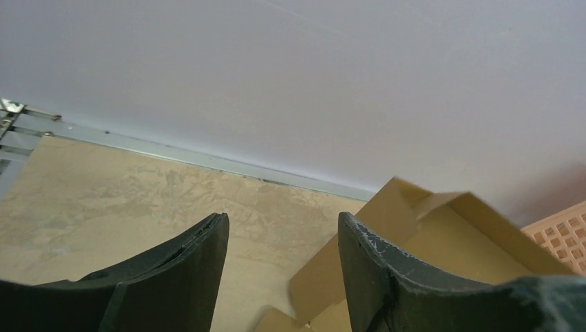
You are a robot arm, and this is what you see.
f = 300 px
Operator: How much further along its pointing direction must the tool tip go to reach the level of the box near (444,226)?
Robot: Close to 2.7 in.
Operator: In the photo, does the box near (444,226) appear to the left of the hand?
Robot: No
